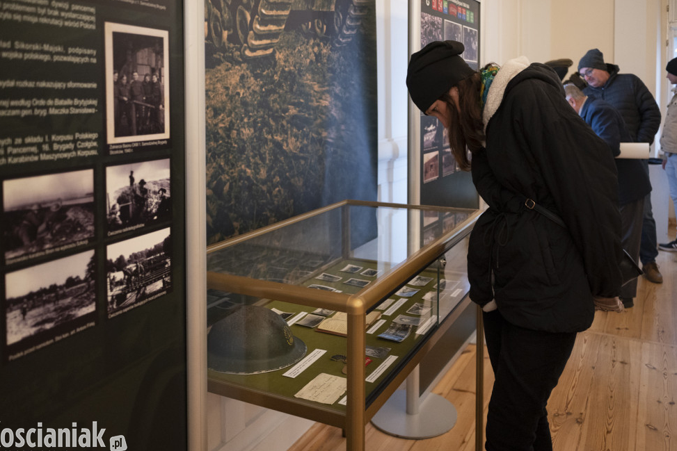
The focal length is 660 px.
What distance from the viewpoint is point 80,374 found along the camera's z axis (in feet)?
4.25

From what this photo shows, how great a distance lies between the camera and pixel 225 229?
84.2 inches

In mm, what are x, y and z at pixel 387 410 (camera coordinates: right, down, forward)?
(234, 890, 3187)

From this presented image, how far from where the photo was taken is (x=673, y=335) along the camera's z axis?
423cm

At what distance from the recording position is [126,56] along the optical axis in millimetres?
1285

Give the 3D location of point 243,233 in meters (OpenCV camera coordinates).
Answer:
(-0.32, 0.03, 2.22)

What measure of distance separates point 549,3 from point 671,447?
5.44m

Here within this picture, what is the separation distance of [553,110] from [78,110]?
1163 millimetres

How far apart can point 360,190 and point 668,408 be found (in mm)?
1837

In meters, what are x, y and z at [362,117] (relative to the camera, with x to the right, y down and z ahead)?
(0.11, -0.48, 2.96)

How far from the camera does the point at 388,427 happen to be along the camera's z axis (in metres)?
3.04

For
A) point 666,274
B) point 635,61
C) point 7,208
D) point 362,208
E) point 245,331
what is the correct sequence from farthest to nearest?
point 635,61
point 666,274
point 362,208
point 245,331
point 7,208

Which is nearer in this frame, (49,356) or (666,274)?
(49,356)

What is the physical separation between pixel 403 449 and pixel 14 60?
232 cm

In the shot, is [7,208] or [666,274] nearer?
[7,208]

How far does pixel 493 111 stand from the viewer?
6.00ft

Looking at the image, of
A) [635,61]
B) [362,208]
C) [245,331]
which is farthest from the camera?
[635,61]

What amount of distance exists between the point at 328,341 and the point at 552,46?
6496mm

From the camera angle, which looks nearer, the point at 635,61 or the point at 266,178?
the point at 266,178

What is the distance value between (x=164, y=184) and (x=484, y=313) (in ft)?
3.71

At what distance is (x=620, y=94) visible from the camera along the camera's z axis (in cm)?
536

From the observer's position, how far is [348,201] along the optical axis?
2797 millimetres

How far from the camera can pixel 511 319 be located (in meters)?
1.87
